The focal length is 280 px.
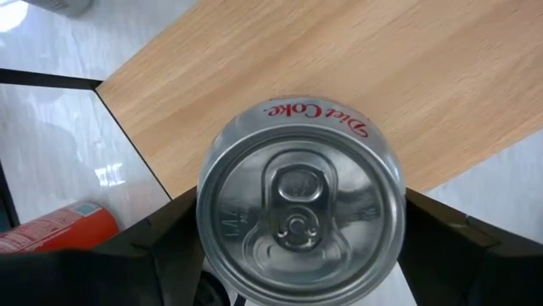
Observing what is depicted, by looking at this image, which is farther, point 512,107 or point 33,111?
point 33,111

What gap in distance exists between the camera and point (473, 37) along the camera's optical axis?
16.2cm

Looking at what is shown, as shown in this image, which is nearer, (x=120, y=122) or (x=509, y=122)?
(x=509, y=122)

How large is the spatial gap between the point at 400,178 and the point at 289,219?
34 mm

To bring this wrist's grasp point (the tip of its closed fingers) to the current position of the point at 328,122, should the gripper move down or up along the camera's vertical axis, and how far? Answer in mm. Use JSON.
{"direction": "up", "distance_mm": 27}

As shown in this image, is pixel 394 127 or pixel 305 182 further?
pixel 394 127

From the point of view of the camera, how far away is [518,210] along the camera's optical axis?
0.721 ft

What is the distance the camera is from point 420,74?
17.0 centimetres

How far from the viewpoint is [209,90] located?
19.1cm

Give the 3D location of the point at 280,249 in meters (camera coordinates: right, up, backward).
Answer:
(0.003, -0.028, -0.081)

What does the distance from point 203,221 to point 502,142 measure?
0.19m

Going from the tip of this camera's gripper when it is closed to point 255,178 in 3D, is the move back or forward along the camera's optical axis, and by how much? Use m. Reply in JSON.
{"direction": "back", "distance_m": 0.031}

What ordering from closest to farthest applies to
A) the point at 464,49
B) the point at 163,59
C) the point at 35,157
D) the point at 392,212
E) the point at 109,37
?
the point at 392,212
the point at 464,49
the point at 163,59
the point at 109,37
the point at 35,157

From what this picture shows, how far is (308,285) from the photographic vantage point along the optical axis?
0.08 metres

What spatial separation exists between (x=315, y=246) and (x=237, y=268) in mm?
24

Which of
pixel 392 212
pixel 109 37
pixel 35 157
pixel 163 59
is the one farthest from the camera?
pixel 35 157

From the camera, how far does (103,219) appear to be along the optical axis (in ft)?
0.81

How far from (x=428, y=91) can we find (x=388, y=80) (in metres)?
0.03

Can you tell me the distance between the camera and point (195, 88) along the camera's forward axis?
193 mm

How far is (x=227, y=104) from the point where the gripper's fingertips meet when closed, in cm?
10.5

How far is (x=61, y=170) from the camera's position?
0.27 metres

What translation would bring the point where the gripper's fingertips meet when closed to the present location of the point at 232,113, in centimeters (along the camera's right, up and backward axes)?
(-3.8, 4.6, -8.2)

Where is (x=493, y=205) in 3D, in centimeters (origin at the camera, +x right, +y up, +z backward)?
(18.0, -4.2, -22.2)

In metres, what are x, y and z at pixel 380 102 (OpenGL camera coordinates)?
(0.070, 0.033, -0.176)

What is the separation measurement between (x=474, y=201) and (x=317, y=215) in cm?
21.1

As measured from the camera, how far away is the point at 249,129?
77mm

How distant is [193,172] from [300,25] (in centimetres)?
12.6
